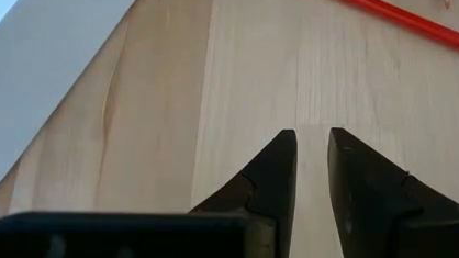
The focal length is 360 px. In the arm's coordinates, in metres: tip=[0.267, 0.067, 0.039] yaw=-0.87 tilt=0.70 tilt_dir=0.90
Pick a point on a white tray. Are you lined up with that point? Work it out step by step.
White tray: at (3, 23)
Spot straight below the gripper: (323, 164)
Offset right in the picture ≈ -0.119 m
Offset up in the picture ≈ 0.050 m
Picture right, in the arm's axes = (cos(yaw), sin(yaw)) = (cos(-0.87), sin(-0.87)) = (0.645, -0.764)
Picture up, in the arm's axes = (-sin(yaw), cos(yaw)) = (0.764, 0.645)
Move = offset right * picture right + offset up * picture up = -0.119 * (0.645, -0.764) + 0.050 * (0.764, 0.645) = (-0.039, 0.123) m
Target = tip + move = (0.267, 0.067) + (-0.039, 0.123) = (0.228, 0.190) m
Distance to move = sqrt((-0.039)^2 + 0.123^2) = 0.129 m
Lined up (within 0.02 m)? 0.129 >= 0.02, so no
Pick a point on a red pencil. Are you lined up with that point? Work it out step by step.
Red pencil: at (454, 41)
Spot straight below the gripper: (323, 164)
Offset right in the picture ≈ 0.062 m
Offset up in the picture ≈ 0.053 m
Picture right, in the arm's axes = (cos(yaw), sin(yaw)) = (cos(-0.87), sin(-0.87)) = (0.645, -0.764)
Picture up, in the arm's axes = (-sin(yaw), cos(yaw)) = (0.764, 0.645)
Move = offset right * picture right + offset up * picture up = 0.062 * (0.645, -0.764) + 0.053 * (0.764, 0.645) = (0.080, -0.013) m
Target = tip + move = (0.267, 0.067) + (0.080, -0.013) = (0.347, 0.054) m
Distance to move = sqrt(0.080^2 + (-0.013)^2) = 0.081 m
Lined up (within 0.02 m)? 0.081 >= 0.02, so no
